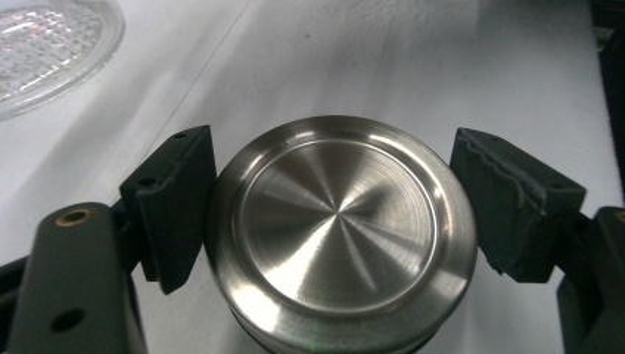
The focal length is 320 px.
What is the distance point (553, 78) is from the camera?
0.528 feet

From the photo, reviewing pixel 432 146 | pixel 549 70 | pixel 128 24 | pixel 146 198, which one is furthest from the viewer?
pixel 128 24

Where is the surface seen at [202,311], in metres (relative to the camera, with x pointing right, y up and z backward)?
(-0.039, -0.048, -0.114)

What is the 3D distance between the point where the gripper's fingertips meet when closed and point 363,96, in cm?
6.7

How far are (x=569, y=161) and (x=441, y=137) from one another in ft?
0.18

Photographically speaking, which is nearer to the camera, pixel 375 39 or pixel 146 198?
pixel 146 198

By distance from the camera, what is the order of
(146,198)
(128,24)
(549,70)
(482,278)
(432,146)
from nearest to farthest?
(146,198) → (482,278) → (432,146) → (549,70) → (128,24)

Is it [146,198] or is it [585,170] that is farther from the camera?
[585,170]

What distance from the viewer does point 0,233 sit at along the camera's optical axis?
133mm

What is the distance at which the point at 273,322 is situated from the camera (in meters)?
0.07

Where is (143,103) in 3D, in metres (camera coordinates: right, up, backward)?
(-0.087, 0.038, -0.165)

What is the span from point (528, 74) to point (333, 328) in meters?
0.17

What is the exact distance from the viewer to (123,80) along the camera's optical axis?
174 mm

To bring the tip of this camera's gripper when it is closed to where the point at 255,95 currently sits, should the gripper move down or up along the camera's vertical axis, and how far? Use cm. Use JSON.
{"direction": "up", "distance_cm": 3.7}

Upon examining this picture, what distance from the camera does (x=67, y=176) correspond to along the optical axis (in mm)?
145

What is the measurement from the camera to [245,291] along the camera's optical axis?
0.07m

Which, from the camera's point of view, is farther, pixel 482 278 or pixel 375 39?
pixel 375 39

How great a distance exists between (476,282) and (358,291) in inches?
2.59

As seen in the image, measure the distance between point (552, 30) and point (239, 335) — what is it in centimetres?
22.2

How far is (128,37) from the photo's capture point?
19.0cm

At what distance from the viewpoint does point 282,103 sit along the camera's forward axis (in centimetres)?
16.0

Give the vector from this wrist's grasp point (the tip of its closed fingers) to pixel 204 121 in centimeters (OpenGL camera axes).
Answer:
(-5.8, 2.3, -4.9)

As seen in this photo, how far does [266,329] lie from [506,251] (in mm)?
61

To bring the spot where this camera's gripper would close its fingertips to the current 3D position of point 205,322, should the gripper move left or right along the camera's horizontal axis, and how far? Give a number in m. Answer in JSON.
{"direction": "left", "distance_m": 0.042}

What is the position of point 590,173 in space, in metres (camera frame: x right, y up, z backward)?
(0.118, 0.002, -0.135)

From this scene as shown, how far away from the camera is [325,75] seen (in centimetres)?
16.8

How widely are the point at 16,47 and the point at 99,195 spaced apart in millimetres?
128
